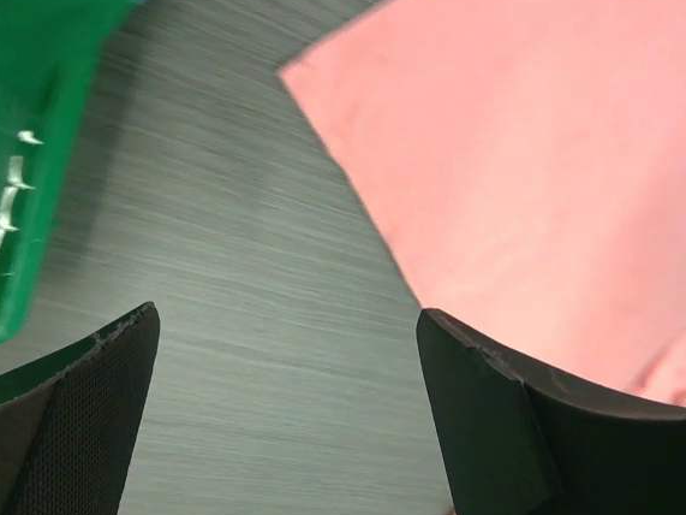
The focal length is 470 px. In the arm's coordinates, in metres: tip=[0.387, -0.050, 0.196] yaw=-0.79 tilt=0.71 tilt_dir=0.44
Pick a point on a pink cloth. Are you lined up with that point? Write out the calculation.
Pink cloth: at (500, 111)
Going straight down, the gripper lands at: (218, 227)
Gap right in the picture: about 0.216 m
Gap up in the picture: about 0.082 m
Picture right, in the arm's axes = (cos(yaw), sin(yaw)) = (cos(-0.79), sin(-0.79)) = (0.704, -0.710)
Picture up, in the arm's axes = (-sin(yaw), cos(yaw)) = (0.710, 0.704)
Move = gap right * picture right + gap up * picture up = 0.216 * (0.704, -0.710) + 0.082 * (0.710, 0.704) = (0.210, -0.096) m
Goal = tip + move = (0.387, -0.050) + (0.210, -0.096) = (0.597, -0.146) m
Distance to move = sqrt(0.210^2 + (-0.096)^2) = 0.231 m
Lined up (within 0.02 m)? 0.231 >= 0.02, so no
